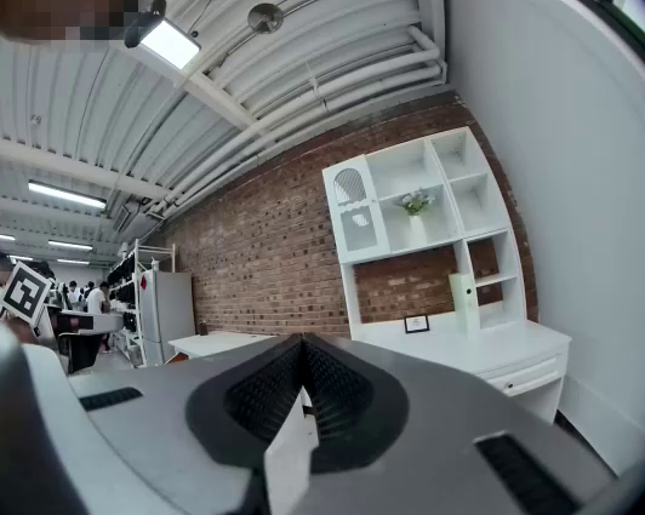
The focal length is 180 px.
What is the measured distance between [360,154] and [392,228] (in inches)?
28.47

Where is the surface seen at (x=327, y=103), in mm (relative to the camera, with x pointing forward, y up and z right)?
(1230, 1272, 74)

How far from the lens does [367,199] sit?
41.72 inches

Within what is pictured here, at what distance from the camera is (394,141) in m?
1.324

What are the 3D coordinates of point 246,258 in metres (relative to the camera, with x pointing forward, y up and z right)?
(1.825, -0.019, -0.798)

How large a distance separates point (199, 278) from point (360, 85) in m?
2.845

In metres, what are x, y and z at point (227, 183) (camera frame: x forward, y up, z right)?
(2.063, 0.959, -1.227)

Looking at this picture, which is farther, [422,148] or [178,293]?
[178,293]

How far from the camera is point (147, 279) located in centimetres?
165.5

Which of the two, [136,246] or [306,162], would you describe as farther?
[136,246]

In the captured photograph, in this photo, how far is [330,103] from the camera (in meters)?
1.227

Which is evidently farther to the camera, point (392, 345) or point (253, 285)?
point (253, 285)

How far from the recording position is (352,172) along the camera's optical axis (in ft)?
3.637

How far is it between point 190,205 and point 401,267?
9.846 ft

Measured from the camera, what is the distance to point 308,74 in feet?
4.000

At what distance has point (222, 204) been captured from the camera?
2.064 m

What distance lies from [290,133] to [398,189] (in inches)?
46.09

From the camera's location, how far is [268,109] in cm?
153.4

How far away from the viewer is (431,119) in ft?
3.954

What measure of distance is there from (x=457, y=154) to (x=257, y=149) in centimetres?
176.3

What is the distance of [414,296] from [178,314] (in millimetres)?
2546
